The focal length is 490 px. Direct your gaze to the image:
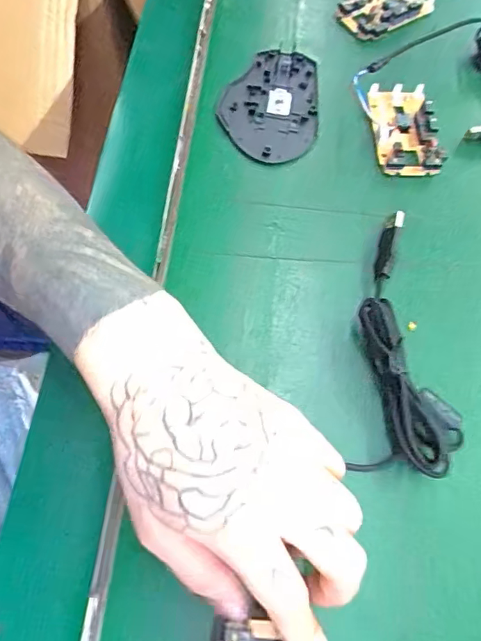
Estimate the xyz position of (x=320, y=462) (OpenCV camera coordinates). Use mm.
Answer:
(36, 65, 223)

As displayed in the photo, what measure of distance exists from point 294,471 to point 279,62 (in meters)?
0.33

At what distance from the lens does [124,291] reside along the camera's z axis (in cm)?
22.0

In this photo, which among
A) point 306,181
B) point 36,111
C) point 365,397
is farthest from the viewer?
point 36,111

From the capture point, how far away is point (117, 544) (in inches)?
9.39

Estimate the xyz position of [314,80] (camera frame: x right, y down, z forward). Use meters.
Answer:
(0.058, -0.189, 0.386)

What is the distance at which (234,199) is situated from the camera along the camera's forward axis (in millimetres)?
335

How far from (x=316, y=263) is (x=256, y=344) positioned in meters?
0.07

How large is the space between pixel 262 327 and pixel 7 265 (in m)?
0.14

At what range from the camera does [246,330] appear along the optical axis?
298 millimetres

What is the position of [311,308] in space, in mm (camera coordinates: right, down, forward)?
(45, -8, 309)

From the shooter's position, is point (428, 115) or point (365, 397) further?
point (428, 115)

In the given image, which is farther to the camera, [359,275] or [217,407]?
[359,275]

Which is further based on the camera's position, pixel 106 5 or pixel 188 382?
pixel 106 5

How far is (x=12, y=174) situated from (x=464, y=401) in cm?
30.9

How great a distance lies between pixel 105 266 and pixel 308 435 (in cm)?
12.3

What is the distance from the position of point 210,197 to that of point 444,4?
305 millimetres

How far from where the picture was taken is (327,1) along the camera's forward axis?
0.43m

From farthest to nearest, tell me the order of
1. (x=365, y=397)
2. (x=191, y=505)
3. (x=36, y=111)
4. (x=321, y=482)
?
1. (x=36, y=111)
2. (x=365, y=397)
3. (x=321, y=482)
4. (x=191, y=505)

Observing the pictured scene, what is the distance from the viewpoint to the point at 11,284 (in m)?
0.23

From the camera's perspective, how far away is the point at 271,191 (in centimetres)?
34.0

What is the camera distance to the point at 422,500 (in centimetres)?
32.7

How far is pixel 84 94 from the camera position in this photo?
636mm
